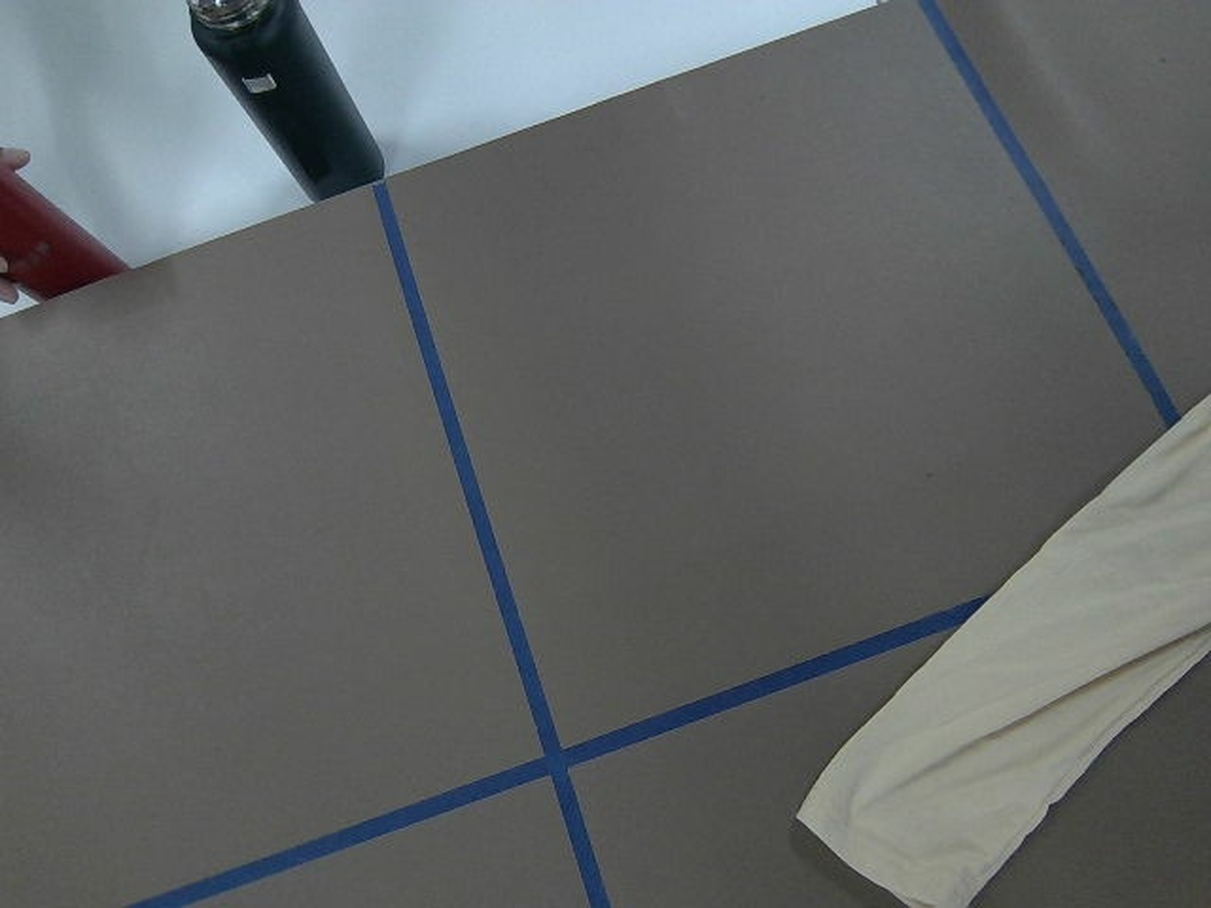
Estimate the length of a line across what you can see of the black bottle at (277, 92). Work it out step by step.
True size ≈ 6.8 cm
Endpoints: (246, 110), (333, 62)
Apparent size = √((333 − 246)² + (110 − 62)²) = 99 px
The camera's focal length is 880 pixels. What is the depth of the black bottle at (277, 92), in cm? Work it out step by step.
Depth = focal length × true size / apparent size = 880 × 6.8 / 99 = 60.4 cm
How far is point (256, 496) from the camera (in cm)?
54.6
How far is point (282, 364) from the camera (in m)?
0.57
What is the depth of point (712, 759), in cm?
47.9
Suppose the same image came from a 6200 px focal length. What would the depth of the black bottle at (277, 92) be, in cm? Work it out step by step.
Depth = focal length × true size / apparent size = 6200 × 6.8 / 99 = 425.9 cm
